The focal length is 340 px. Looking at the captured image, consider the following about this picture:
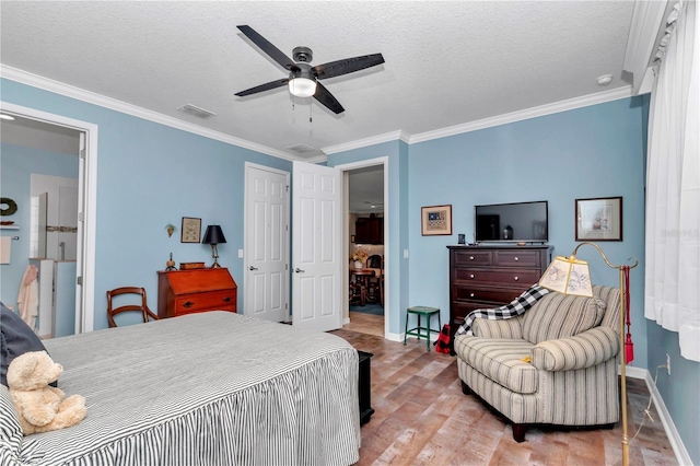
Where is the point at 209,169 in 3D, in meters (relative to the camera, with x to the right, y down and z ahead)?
(-1.75, -0.80, 4.20)

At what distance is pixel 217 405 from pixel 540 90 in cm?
354

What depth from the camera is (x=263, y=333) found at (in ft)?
6.76

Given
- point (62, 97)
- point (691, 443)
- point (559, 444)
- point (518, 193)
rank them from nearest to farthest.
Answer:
point (691, 443) < point (559, 444) < point (62, 97) < point (518, 193)

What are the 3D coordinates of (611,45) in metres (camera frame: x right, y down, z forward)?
(1.87, -1.34, 2.40)

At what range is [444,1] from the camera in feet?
6.46

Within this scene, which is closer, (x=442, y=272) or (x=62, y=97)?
(x=62, y=97)

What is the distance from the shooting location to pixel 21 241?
14.8 ft

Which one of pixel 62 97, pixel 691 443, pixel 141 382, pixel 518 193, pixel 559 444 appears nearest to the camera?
pixel 141 382

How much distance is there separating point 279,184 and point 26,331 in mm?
4035

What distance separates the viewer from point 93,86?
3033mm

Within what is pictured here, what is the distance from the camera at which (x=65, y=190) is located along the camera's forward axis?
486 centimetres

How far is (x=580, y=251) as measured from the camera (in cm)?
334

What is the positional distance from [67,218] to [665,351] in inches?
271

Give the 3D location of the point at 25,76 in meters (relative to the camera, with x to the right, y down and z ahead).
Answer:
(-2.68, -1.30, 2.79)

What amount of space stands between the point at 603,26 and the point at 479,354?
2.34 m

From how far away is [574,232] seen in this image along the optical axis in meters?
3.38

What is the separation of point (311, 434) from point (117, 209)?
302 cm

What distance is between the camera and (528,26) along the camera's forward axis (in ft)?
7.23

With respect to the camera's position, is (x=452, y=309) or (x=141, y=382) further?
(x=452, y=309)

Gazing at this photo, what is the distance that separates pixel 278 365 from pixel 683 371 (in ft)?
7.14

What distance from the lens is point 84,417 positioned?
1056mm

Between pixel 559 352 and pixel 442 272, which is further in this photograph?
pixel 442 272
